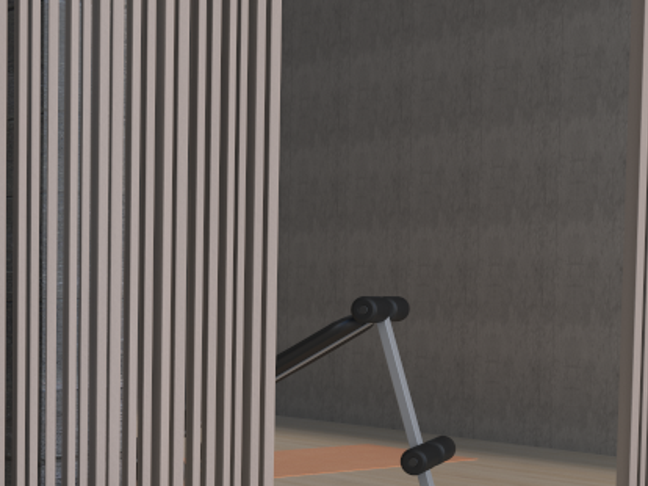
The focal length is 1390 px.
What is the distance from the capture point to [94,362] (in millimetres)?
1981

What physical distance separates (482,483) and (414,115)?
273 cm

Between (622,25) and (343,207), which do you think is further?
(343,207)

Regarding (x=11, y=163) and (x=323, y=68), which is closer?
(x=11, y=163)

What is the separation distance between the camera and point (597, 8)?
6.93m

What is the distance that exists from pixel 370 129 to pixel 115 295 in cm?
612

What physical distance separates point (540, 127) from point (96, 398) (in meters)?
5.42

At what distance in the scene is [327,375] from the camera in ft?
26.9

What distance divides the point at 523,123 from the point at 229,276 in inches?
207

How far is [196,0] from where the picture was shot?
6.96 ft

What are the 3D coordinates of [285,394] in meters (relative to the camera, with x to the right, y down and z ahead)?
(-0.23, 0.92, 8.49)

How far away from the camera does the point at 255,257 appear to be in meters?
2.17

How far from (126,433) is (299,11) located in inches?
264

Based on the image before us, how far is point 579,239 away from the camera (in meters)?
6.94

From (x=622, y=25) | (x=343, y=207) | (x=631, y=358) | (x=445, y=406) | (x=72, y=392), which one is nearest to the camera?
(x=72, y=392)

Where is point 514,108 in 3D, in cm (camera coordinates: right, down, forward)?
(95, -67, 727)

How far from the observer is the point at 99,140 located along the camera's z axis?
77.9 inches

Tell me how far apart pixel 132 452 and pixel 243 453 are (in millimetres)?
243

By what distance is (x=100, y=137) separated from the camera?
198 cm

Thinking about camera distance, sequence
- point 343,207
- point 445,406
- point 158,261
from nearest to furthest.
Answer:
point 158,261 < point 445,406 < point 343,207

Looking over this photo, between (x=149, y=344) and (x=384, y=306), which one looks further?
(x=384, y=306)

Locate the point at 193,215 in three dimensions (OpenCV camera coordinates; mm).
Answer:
(-198, -42, 2111)

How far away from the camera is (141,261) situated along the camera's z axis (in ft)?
6.77
